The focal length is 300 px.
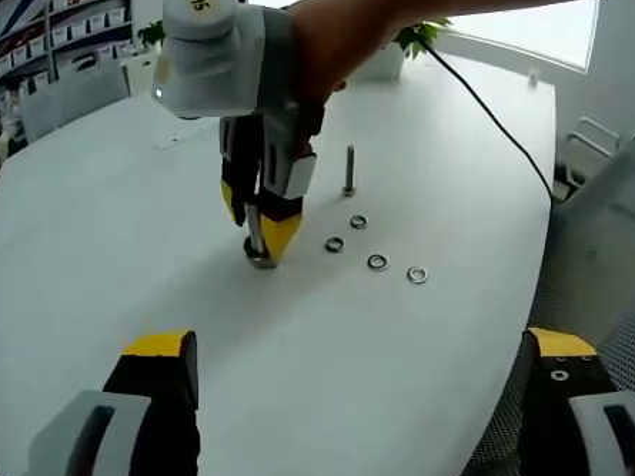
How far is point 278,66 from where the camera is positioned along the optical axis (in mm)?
146

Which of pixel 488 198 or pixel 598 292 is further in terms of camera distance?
pixel 488 198

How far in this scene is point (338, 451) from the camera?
5.94 inches

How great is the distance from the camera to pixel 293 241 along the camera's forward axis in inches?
11.56

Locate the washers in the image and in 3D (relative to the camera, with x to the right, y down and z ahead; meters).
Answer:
(377,262), at (0.054, 0.023, 0.271)

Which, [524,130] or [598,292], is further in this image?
[524,130]

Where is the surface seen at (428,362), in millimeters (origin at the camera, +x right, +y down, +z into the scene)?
(77, 91, 193)

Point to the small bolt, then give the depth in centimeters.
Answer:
[348, 171], 33.7 centimeters

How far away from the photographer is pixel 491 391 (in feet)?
0.551

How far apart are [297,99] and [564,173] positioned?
1.495 metres

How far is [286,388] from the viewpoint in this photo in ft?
0.606

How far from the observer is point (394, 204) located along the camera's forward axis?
33.8cm

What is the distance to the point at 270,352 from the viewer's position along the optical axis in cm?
20.6

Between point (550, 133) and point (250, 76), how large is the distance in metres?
0.772

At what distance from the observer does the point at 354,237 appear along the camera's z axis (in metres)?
0.297

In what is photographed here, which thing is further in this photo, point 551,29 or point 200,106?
point 551,29

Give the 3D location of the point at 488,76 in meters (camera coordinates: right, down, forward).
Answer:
(0.804, -0.760, 1.114)

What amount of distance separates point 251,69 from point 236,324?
17.9 cm

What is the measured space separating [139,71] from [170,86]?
2.515m
